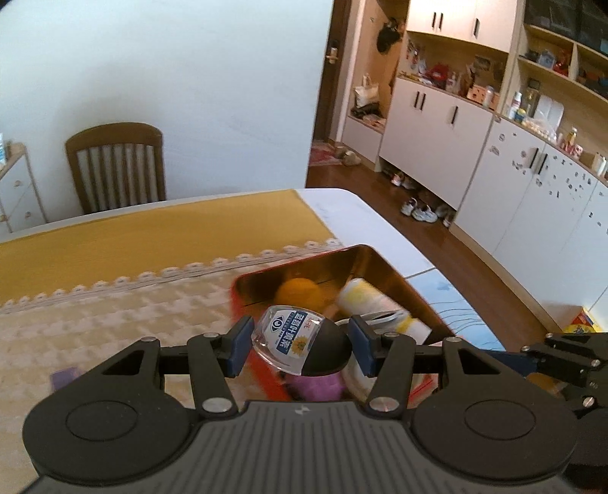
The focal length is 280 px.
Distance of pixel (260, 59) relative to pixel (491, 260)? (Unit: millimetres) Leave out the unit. 1846
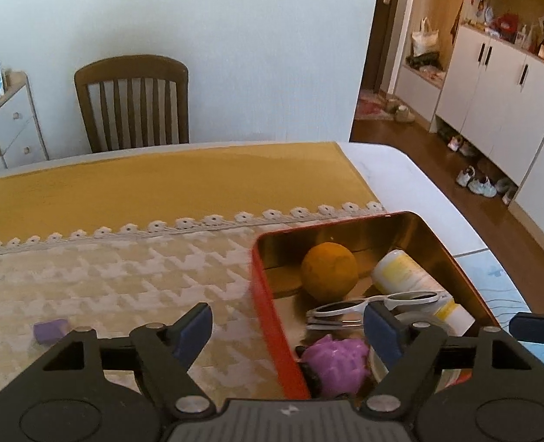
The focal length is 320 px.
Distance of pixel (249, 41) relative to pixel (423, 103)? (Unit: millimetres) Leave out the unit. 1985
